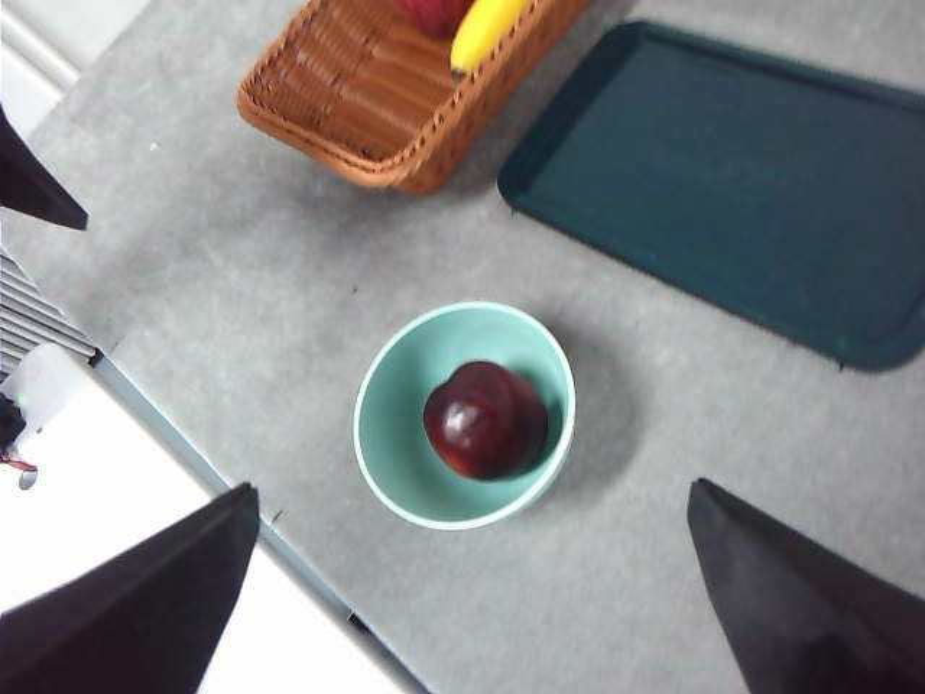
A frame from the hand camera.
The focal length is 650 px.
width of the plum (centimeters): 6.1
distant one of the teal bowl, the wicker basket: wicker basket
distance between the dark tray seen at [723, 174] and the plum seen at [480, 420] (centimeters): 21.1
